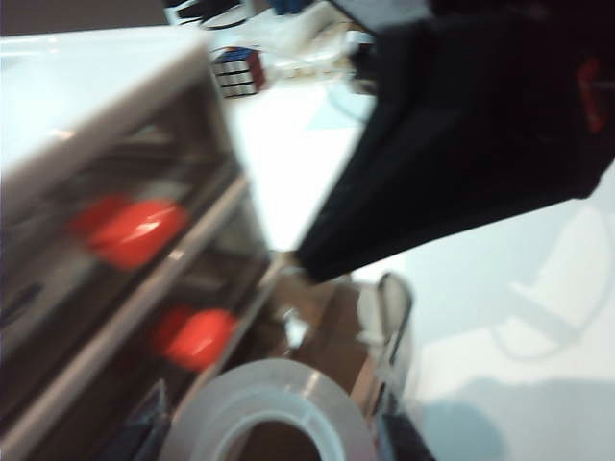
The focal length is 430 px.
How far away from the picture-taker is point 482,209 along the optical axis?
0.13m

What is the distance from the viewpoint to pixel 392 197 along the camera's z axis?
12.3 centimetres

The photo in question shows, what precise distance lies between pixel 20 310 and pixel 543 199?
0.15 m

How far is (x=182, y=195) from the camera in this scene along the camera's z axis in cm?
15.5

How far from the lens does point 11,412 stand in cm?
10.2

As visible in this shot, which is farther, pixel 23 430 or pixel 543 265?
pixel 543 265

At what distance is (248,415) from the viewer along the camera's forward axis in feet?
0.34

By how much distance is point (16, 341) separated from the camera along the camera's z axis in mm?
111

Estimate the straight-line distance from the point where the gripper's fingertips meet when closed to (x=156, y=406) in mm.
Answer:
24

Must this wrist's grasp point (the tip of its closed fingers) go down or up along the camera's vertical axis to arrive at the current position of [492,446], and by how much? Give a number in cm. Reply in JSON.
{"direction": "down", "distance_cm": 8.8}

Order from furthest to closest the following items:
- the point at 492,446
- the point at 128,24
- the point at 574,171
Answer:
the point at 128,24
the point at 492,446
the point at 574,171

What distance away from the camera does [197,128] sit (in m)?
0.16

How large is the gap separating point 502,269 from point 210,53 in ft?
0.95

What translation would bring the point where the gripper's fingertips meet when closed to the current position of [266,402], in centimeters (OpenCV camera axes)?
(-0.3, 0.4, 1.2)

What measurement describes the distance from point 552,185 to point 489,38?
0.05 m

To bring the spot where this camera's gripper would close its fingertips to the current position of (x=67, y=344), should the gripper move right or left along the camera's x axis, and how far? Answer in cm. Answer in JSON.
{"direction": "left", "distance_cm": 5.6}

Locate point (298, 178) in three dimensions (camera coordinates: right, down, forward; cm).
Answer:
(-2.0, -6.3, 51.5)

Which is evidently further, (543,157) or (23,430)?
(543,157)

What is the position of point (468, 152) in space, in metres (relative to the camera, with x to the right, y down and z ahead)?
(0.043, -0.023, 0.124)

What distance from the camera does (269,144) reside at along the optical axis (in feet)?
1.94

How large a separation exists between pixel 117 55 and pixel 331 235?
97 millimetres

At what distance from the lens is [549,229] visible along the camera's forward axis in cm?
37.5

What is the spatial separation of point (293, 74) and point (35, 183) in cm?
68.0

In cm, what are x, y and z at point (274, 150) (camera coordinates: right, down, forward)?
(-5.5, -10.8, 57.7)

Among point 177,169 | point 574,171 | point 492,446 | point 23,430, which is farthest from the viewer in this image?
point 492,446

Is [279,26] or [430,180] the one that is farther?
[279,26]

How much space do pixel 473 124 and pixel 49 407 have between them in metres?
0.13
